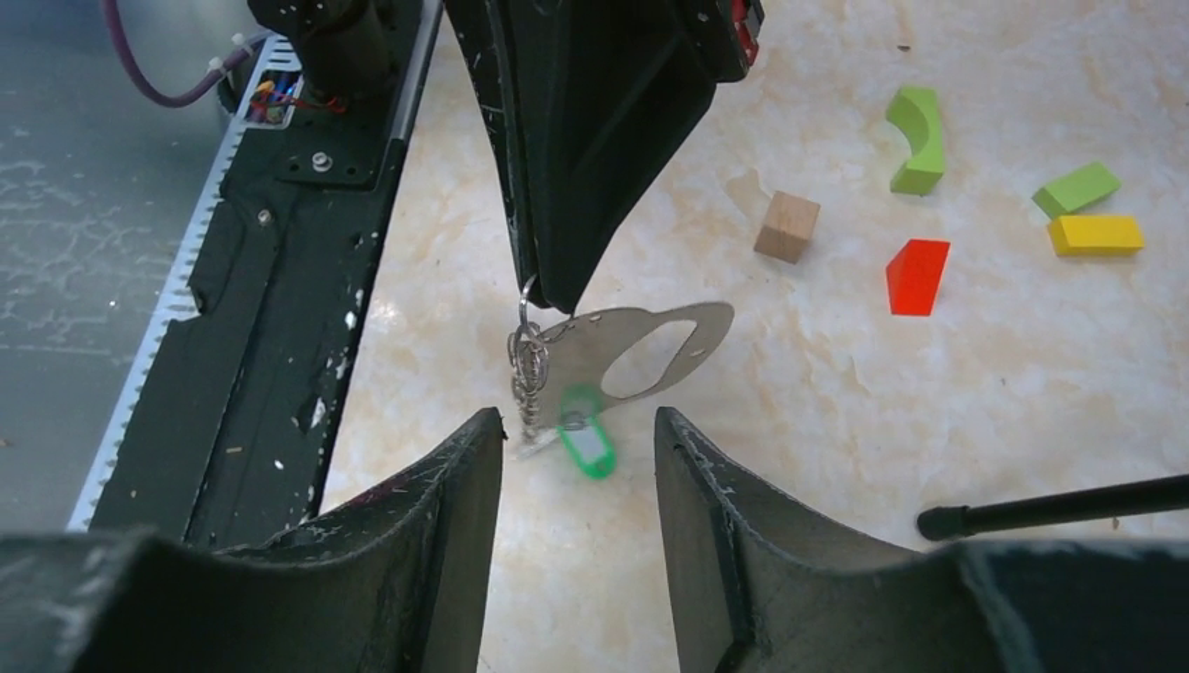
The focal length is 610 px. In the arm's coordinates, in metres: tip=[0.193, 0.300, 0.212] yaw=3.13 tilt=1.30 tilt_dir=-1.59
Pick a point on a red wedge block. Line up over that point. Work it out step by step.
Red wedge block: pixel (917, 275)
Spot straight below the gripper: (573, 532)
Offset right in the picture ≈ 0.213 m
Offset up in the picture ≈ 0.149 m
Picture right, in the arm's axes = (cos(yaw), sin(yaw)) = (cos(3.13), sin(3.13)) = (-1.000, 0.012)
Picture up, in the arm's axes = (-sin(yaw), cos(yaw)) = (-0.012, -1.000)
Move = offset right * picture right + offset up * picture up = 0.213 * (-1.000, 0.012) + 0.149 * (-0.012, -1.000) = (-0.215, -0.146) m
Goal = tip + move = (0.193, 0.300) + (-0.215, -0.146) = (-0.022, 0.154) m
Distance to move = sqrt((-0.215)^2 + (-0.146)^2) = 0.260 m
Lined up already (within 0.02 m)? 0.260 >= 0.02, so no
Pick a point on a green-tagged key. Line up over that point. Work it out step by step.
Green-tagged key: pixel (583, 443)
Spot straight below the gripper: (573, 532)
Offset right in the picture ≈ 0.006 m
Offset up in the picture ≈ 0.048 m
Picture right, in the arm's axes = (cos(yaw), sin(yaw)) = (cos(3.13), sin(3.13)) = (-1.000, 0.012)
Picture up, in the arm's axes = (-sin(yaw), cos(yaw)) = (-0.012, -1.000)
Move = offset right * picture right + offset up * picture up = 0.006 * (-1.000, 0.012) + 0.048 * (-0.012, -1.000) = (-0.007, -0.048) m
Goal = tip + move = (0.193, 0.300) + (-0.007, -0.048) = (0.186, 0.252) m
Distance to move = sqrt((-0.007)^2 + (-0.048)^2) = 0.049 m
Lined up already (within 0.02 m)? 0.049 >= 0.02, so no
